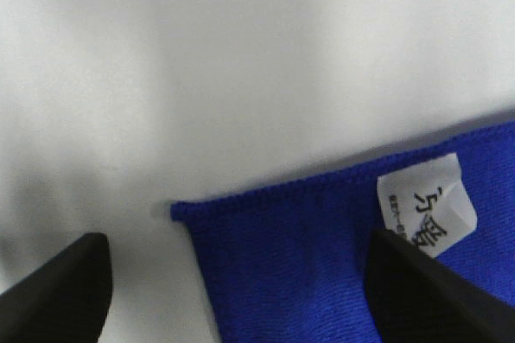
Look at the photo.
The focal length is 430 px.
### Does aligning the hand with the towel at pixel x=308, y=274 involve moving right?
yes

